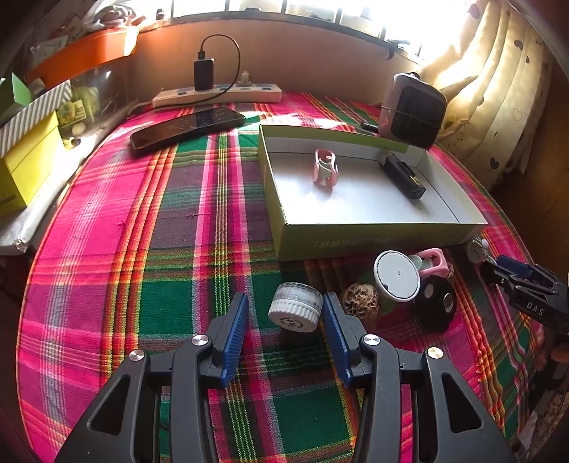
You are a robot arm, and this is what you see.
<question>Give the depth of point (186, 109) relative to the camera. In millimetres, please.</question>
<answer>It's roughly 319mm from the lens.</answer>
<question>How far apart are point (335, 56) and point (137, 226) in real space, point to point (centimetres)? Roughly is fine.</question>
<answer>Estimated: 59cm.</answer>
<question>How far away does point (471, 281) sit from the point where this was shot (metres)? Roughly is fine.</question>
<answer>Estimated at 0.16m.</answer>
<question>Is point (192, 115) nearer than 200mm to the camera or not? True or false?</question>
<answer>False.</answer>
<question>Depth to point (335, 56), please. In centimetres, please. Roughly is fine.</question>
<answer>Roughly 41cm from the viewpoint.</answer>
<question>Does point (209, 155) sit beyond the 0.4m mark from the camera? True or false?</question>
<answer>False.</answer>
